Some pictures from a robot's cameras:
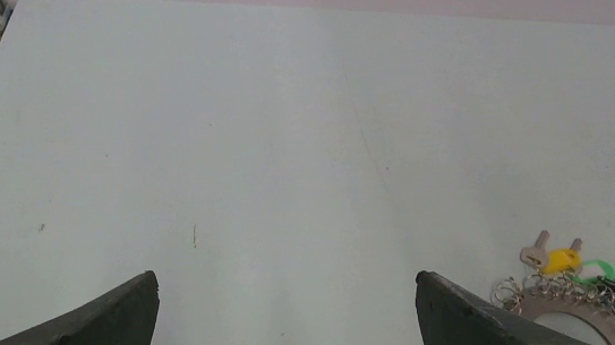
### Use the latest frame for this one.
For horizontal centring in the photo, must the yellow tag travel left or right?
Left

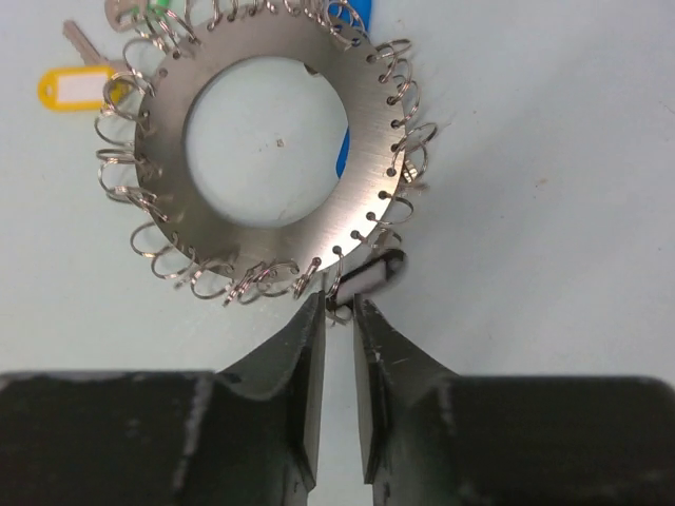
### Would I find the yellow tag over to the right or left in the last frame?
Left

